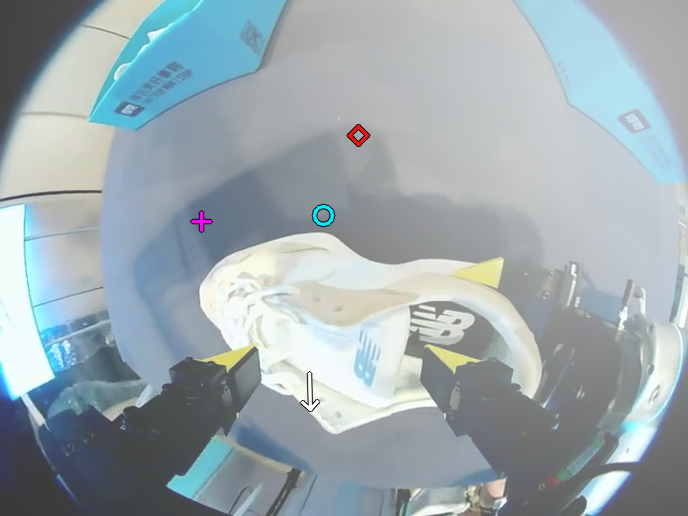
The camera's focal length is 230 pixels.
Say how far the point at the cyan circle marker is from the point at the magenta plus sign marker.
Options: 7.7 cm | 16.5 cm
16.5 cm
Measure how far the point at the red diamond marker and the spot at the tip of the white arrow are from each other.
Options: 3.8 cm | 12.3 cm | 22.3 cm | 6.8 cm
22.3 cm
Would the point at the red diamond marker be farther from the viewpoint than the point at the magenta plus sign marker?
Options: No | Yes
No
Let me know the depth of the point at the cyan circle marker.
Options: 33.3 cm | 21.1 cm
21.1 cm
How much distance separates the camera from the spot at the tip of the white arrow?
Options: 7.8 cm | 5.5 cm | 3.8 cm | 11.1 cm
11.1 cm
